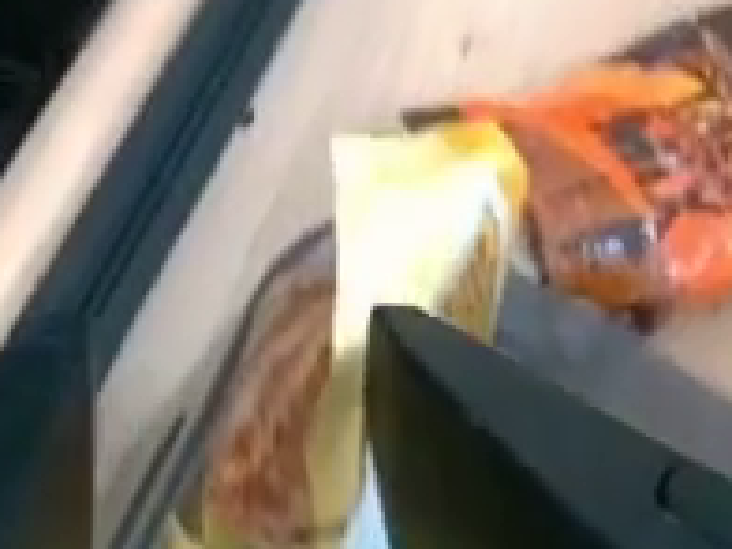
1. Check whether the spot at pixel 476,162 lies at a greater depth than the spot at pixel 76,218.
no
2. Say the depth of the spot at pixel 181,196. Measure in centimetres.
The range from the camera to the spot at pixel 181,196 is 25.5 centimeters.
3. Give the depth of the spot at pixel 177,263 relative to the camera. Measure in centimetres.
The camera is separated from the spot at pixel 177,263 by 26.2 centimeters.
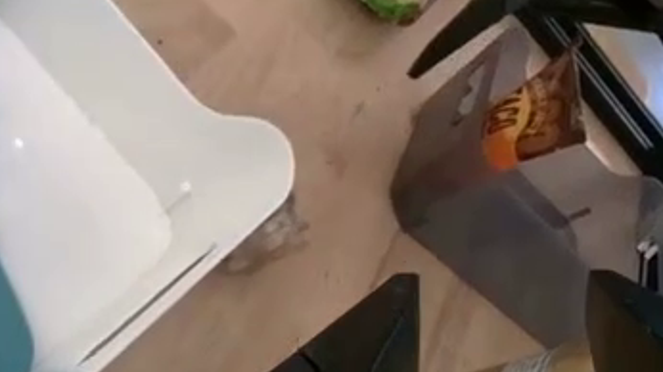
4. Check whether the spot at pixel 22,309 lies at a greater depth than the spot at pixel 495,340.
no
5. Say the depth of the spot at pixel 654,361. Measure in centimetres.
The range from the camera to the spot at pixel 654,361 is 7.3 centimeters.
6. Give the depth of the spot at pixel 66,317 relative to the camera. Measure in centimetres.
The camera is separated from the spot at pixel 66,317 by 24.5 centimeters.
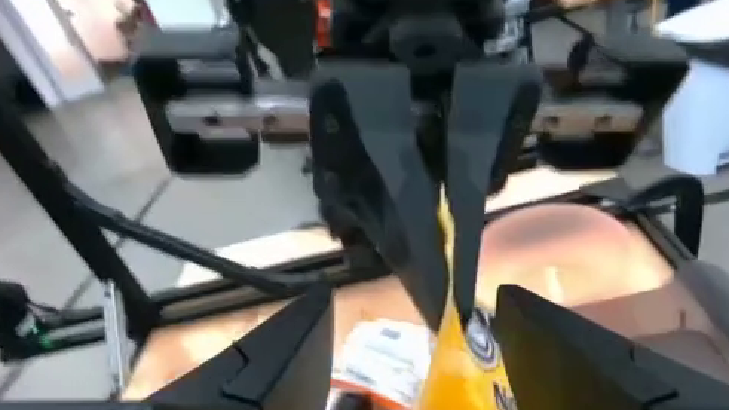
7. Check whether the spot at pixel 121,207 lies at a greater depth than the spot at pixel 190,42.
yes
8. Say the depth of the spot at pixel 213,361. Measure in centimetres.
The range from the camera to the spot at pixel 213,361 is 6.8 centimeters.
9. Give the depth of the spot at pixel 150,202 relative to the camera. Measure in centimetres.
The camera is separated from the spot at pixel 150,202 by 341.1 centimeters.
